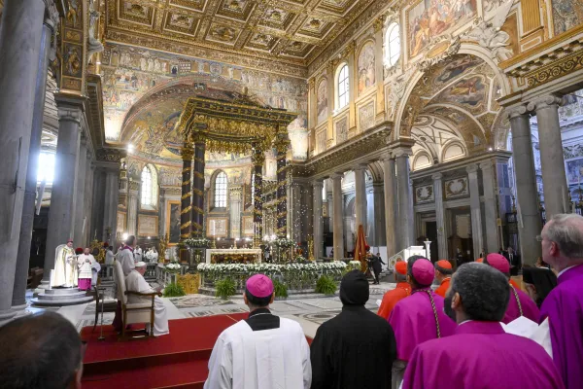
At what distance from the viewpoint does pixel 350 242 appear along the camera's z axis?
27859 mm

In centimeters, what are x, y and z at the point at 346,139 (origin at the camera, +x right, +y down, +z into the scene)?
(282, -282, 1945)

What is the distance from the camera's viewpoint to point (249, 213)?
28.4 m

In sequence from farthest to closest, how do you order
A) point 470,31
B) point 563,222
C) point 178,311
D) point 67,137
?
point 470,31 → point 67,137 → point 178,311 → point 563,222

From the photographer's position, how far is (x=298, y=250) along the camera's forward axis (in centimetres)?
1714

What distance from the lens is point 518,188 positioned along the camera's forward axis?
10945mm

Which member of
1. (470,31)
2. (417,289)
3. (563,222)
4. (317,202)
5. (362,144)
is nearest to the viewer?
(563,222)

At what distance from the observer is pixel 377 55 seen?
17547mm

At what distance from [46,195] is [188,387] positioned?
21.0 m

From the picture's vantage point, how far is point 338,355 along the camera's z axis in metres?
2.33

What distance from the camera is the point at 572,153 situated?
18453 millimetres

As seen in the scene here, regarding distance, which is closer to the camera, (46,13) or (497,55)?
(46,13)

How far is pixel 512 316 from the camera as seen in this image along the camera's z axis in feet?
10.2

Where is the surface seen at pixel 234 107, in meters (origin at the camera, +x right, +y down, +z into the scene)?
(-2.35, -3.60, 15.69)

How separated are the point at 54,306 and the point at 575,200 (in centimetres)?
2080

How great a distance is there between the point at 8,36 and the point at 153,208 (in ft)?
73.7

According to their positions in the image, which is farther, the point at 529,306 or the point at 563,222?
the point at 529,306

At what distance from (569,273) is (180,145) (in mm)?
26685

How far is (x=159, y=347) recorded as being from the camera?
5.40 metres

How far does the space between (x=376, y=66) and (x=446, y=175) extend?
27.7 feet

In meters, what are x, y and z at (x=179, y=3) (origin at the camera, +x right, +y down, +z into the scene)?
(-5.44, -9.26, 18.38)

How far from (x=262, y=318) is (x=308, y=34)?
21004 millimetres
